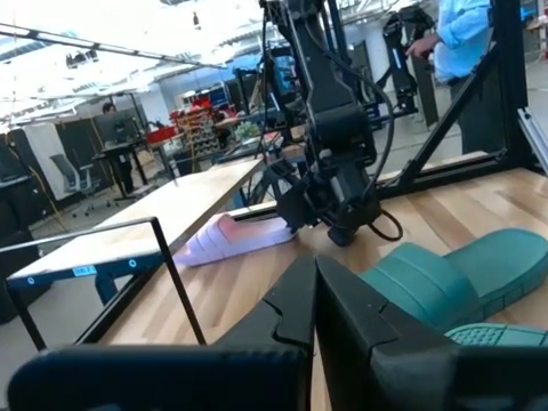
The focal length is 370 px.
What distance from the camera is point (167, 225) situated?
1.473ft

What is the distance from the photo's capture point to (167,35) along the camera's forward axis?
4.440 meters

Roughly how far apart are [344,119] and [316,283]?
0.439 m

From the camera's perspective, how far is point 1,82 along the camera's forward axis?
408.7 cm

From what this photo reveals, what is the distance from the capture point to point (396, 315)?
68mm

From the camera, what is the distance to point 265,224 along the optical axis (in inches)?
28.04

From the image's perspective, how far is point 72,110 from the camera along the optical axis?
4.409 metres

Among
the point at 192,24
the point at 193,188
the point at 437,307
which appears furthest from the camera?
the point at 192,24

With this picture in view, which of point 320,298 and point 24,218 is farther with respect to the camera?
point 24,218

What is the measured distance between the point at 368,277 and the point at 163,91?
4.609 meters

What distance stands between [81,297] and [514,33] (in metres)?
3.037

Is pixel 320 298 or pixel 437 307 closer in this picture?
pixel 320 298

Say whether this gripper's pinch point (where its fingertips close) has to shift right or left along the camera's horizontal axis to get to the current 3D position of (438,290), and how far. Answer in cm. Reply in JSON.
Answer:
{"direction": "right", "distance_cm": 13.9}

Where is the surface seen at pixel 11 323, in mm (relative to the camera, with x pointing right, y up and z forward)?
(-1951, -882, 2783)

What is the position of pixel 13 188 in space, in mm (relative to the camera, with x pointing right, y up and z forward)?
(-2594, 164, 3732)

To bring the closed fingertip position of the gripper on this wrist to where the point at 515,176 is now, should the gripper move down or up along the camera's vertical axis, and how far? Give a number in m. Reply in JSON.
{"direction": "up", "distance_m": 0.073}

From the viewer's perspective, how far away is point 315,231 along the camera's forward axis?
2.265 feet

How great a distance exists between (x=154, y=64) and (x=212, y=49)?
71.7cm

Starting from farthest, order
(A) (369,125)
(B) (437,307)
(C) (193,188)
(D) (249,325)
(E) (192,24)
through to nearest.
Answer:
(E) (192,24) → (C) (193,188) → (A) (369,125) → (B) (437,307) → (D) (249,325)

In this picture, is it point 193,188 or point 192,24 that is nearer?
point 193,188

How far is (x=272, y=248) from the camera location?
2.209 feet

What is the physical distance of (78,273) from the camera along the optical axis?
1.271ft

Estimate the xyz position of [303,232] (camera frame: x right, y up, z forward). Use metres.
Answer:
(0.056, -0.051, 0.702)

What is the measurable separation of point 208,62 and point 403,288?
15.346 feet

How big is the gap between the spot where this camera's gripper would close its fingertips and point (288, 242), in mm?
568

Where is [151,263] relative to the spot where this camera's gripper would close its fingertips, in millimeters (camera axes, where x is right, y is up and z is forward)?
(-133, -36, 256)

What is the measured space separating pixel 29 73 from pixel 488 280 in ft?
16.571
